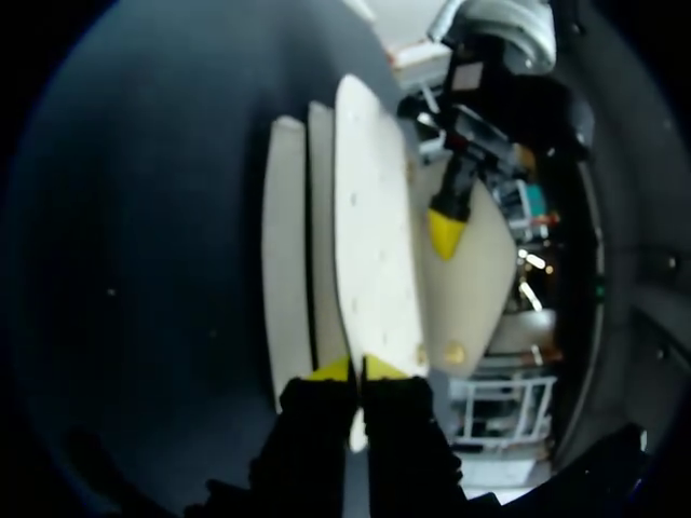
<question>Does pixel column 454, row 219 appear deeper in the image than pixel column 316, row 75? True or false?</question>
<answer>false</answer>
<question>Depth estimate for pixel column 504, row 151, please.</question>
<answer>around 5.0 inches</answer>
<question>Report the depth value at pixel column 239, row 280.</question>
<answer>around 4.4 inches</answer>
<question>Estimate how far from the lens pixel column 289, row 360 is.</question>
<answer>around 5.0 inches</answer>
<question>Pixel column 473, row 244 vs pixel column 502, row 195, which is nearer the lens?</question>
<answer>pixel column 473, row 244</answer>
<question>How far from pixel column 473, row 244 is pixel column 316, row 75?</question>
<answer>around 9.4 inches</answer>
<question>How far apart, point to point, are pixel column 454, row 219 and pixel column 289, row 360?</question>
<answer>around 5.8 inches</answer>
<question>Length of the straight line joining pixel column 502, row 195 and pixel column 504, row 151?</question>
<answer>around 105.5 inches</answer>
